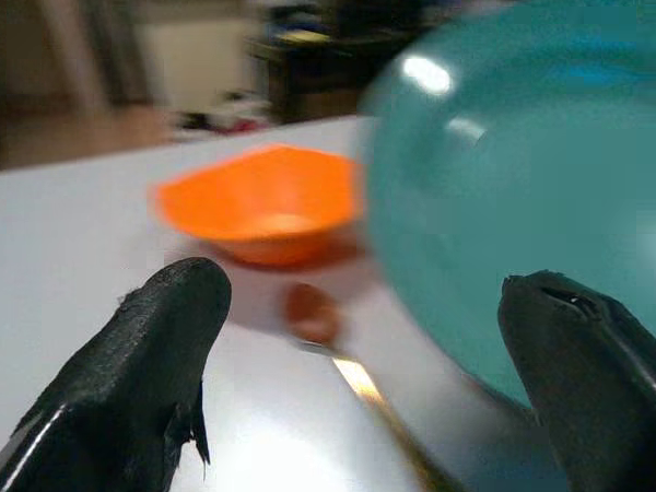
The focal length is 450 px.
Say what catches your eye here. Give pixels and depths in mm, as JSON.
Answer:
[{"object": "spoon", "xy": [348, 372], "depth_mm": 261}]

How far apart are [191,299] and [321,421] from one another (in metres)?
0.18

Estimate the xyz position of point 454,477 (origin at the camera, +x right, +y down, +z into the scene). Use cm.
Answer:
(6.0, 10.9, 20.5)

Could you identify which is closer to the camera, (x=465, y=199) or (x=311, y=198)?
(x=465, y=199)

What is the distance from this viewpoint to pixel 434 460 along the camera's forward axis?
21.3cm

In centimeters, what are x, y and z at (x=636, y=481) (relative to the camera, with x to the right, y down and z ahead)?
(4.4, 3.4, 6.3)

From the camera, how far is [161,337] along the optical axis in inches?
2.72

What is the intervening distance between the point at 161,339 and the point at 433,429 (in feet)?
0.64

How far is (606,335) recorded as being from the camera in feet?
0.23

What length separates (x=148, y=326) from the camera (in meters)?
0.07

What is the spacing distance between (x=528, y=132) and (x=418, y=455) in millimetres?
163

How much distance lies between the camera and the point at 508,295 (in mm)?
98

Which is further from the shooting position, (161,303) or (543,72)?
(543,72)

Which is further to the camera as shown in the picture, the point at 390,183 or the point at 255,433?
the point at 255,433

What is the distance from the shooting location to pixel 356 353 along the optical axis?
273 millimetres

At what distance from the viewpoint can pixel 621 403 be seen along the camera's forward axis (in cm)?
6.4

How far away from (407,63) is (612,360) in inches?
6.64

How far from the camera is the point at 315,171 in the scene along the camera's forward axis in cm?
40.9
